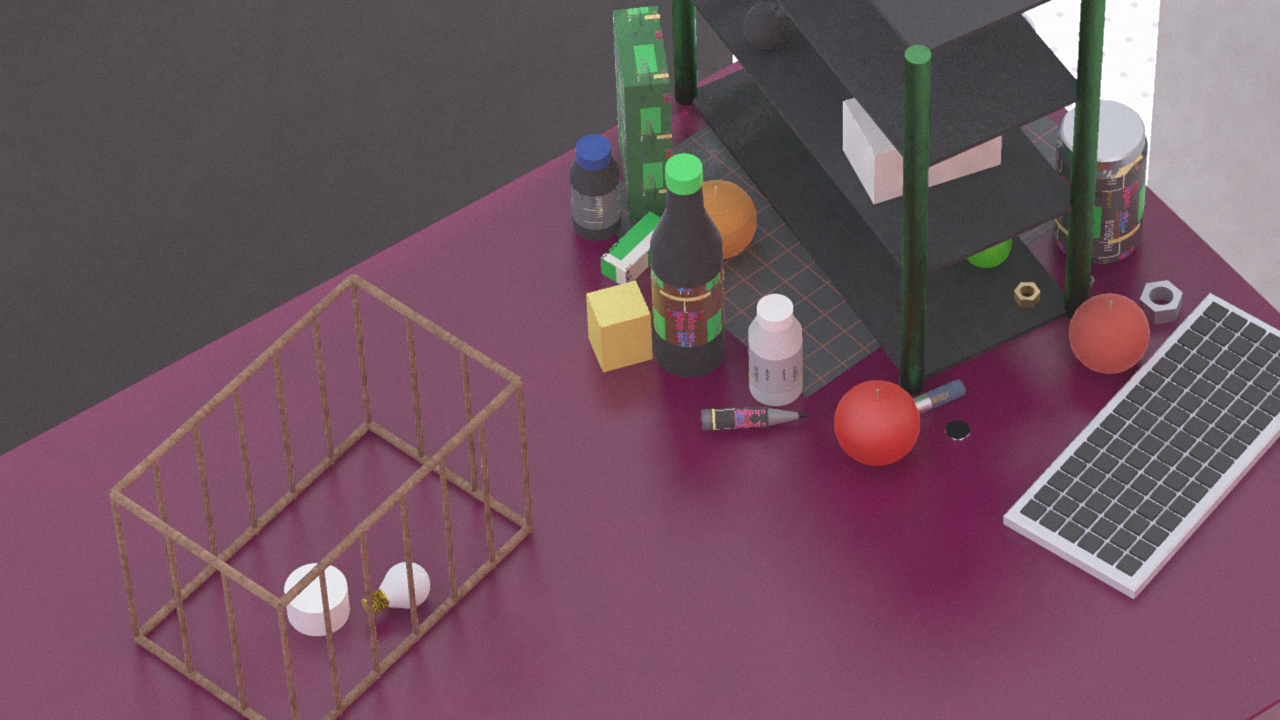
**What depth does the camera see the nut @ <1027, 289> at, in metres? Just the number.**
4.42

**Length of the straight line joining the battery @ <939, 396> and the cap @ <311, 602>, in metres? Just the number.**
0.56

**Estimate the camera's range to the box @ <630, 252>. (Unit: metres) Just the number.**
4.45

